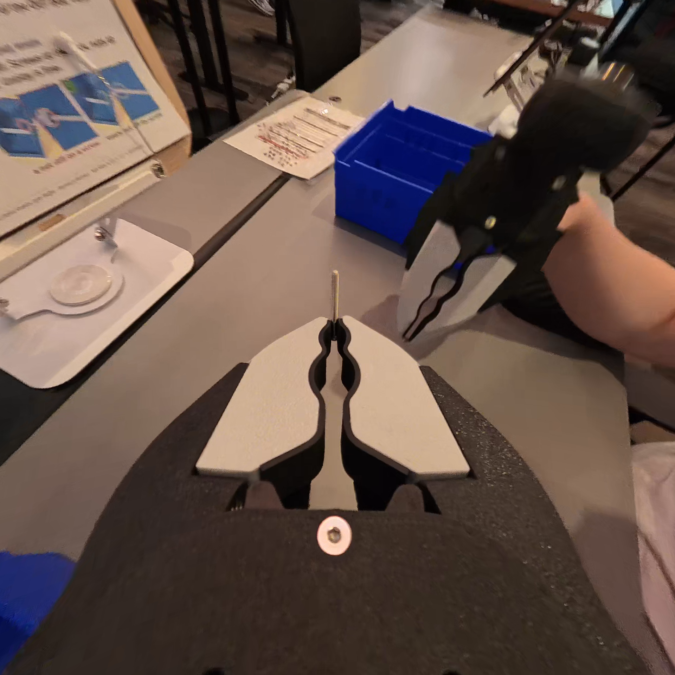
Depth difference? the surface at (272, 78) vs. the surface at (293, 366).
Options: 10 inches | 85 inches | 41 inches | 20 inches
85 inches
Depth difference? the surface at (332, 238) vs. the surface at (466, 367).
Options: 7 inches | 3 inches | 2 inches
3 inches
Could you tell me how far apart the surface at (293, 366) and the surface at (214, 364) really are?
Options: 10 inches | 5 inches
10 inches
How far off is the surface at (591, 383) from whoever took this picture?
Options: 14 inches | 25 inches
14 inches
